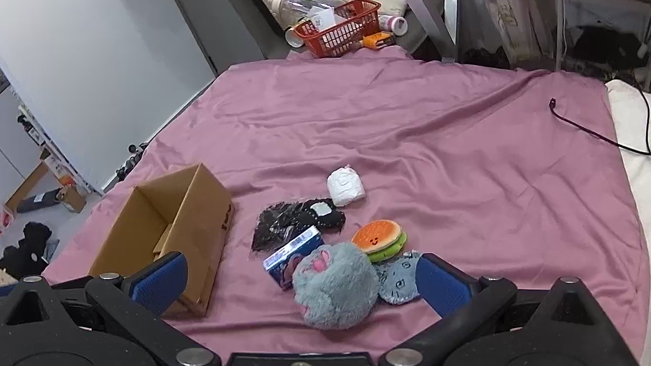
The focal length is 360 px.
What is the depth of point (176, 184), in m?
0.515
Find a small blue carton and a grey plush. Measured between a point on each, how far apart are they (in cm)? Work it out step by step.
Small blue carton: at (281, 264), depth ≈ 36.6 cm
Grey plush: at (336, 279), depth ≈ 31.9 cm
Difference in the image plane ≈ 5.4 cm
Depth difference = 36.6 − 31.9 = 4.7 cm
Distance = √(difference in the image plane² + depth difference²) = √(5.4² + 4.7²) = 7.2 cm
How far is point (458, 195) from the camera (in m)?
0.392
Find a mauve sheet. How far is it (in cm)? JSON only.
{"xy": [461, 154], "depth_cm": 44.1}
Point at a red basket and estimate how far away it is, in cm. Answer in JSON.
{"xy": [331, 42], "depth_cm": 77.9}
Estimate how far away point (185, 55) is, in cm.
176.5
